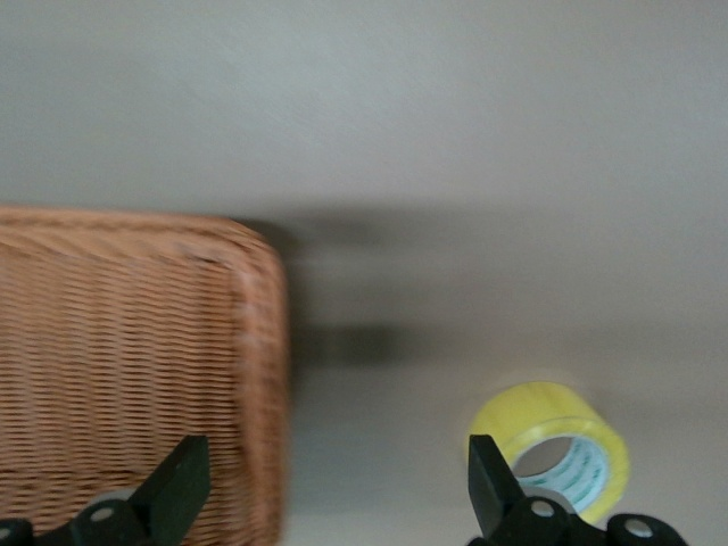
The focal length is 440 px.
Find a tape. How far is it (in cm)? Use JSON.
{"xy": [531, 414], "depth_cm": 31.6}
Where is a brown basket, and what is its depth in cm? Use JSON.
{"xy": [142, 321], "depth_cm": 30.1}
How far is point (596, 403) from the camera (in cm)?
35.8
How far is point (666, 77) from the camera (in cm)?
28.9
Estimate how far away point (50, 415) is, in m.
0.315
